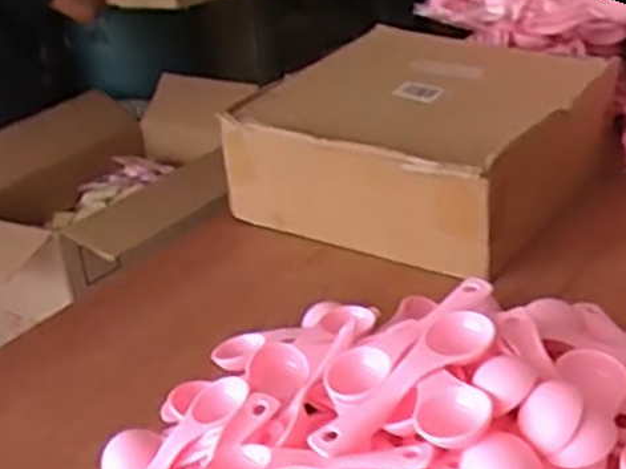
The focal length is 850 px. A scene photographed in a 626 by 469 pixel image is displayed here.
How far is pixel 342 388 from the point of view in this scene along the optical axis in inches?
18.18

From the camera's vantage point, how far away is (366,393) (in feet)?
1.46

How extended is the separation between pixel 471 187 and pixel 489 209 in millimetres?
24

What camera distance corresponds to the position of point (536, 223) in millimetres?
707

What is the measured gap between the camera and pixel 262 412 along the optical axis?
18.57 inches

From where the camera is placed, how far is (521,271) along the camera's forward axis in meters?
0.67

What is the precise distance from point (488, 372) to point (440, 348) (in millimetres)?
34

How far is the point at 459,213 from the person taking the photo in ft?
2.12

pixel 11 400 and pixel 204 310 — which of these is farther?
pixel 204 310

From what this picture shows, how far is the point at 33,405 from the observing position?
1.934 feet

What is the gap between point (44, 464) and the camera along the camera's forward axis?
1.765 feet

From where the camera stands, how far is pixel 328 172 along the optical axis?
27.84 inches

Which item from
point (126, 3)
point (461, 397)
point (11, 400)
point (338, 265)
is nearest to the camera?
point (461, 397)

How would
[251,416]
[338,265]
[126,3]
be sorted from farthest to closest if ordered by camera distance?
[126,3] → [338,265] → [251,416]

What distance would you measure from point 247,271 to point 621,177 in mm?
364

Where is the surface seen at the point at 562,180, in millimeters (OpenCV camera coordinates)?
(217, -47, 741)

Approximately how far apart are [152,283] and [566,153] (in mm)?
366

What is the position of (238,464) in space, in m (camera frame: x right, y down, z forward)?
(-0.039, 0.121, 0.444)

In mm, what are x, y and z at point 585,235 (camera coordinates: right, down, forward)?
(230, 1, 719)

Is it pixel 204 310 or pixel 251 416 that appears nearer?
pixel 251 416

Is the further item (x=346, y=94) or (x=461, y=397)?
(x=346, y=94)

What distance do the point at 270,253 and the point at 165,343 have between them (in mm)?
135

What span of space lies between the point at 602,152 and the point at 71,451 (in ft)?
1.82
